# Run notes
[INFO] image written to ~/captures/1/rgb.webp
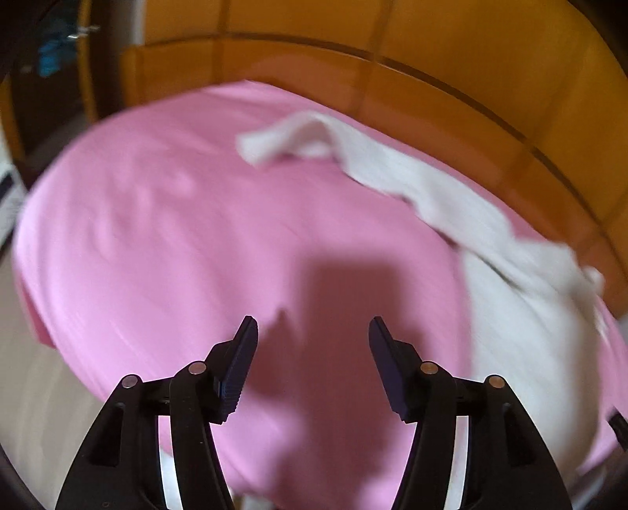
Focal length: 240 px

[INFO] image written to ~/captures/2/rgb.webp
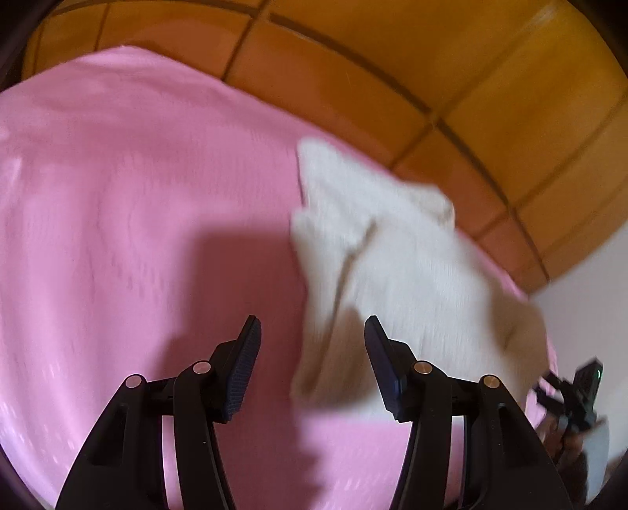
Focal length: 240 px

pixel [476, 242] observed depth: 64 centimetres
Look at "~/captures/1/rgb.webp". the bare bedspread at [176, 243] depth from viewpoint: 17 centimetres
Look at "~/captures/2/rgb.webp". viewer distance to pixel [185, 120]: 22 centimetres
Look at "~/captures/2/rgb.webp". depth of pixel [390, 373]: 8 centimetres
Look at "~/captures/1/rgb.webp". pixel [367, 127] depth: 38 centimetres
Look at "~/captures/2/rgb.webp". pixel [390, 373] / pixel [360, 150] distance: 46 centimetres
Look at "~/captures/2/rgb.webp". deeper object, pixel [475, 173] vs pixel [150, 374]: Pixel [475, 173]
